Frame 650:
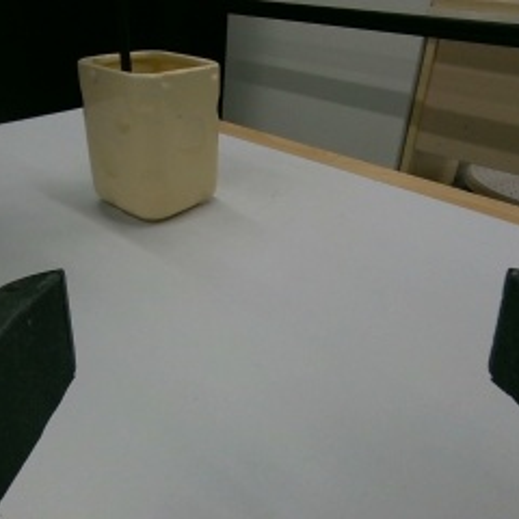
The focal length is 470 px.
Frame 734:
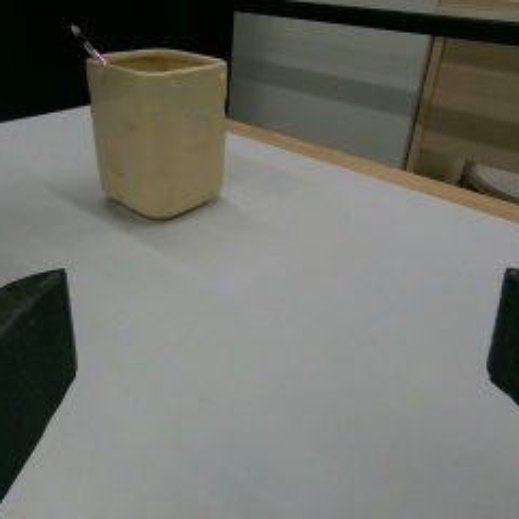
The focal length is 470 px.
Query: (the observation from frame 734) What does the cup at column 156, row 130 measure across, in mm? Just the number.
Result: 95
